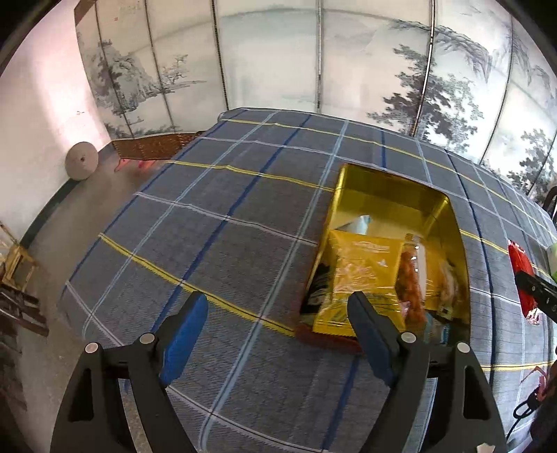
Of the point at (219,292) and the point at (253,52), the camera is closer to the point at (219,292).
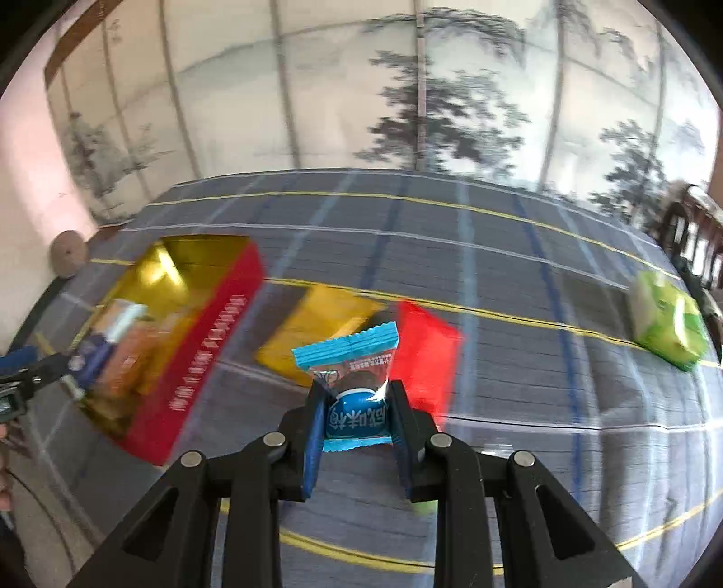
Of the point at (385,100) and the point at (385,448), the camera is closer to the point at (385,448).
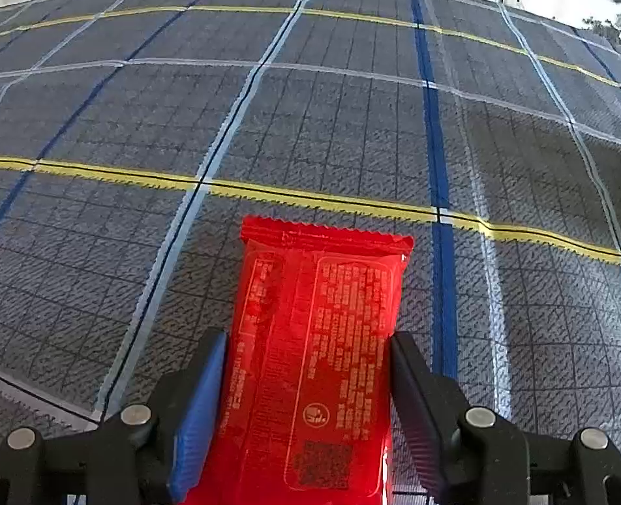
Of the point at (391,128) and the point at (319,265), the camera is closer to the point at (319,265).
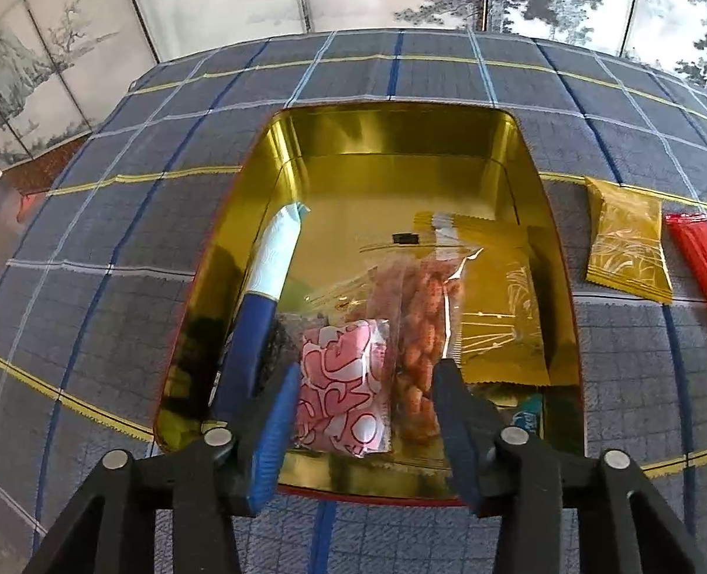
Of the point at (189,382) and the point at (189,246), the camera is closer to the point at (189,382).
